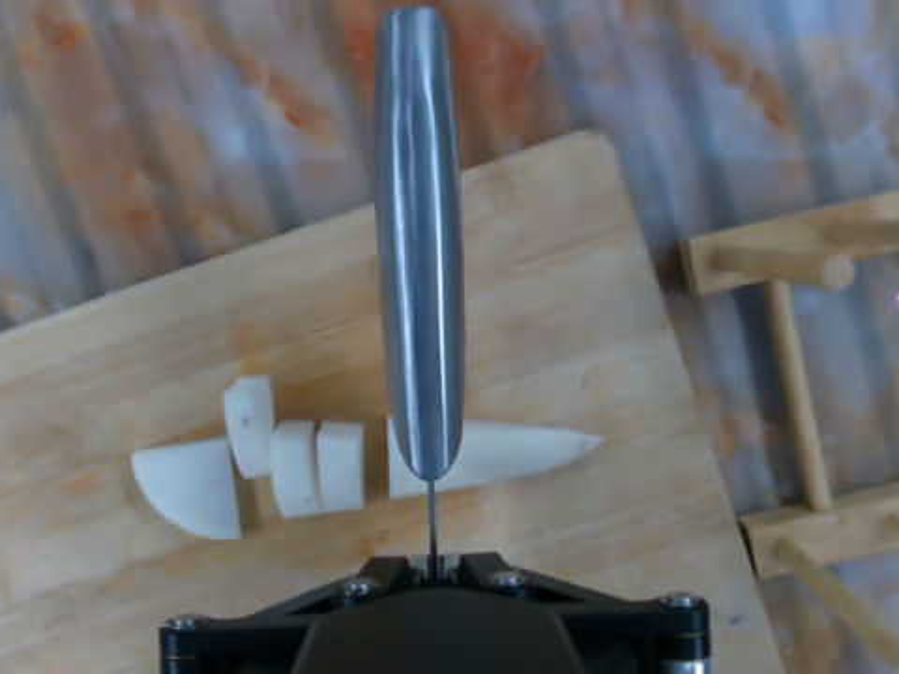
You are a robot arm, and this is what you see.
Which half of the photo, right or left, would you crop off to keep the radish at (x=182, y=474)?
Right
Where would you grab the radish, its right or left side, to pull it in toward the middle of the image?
Right
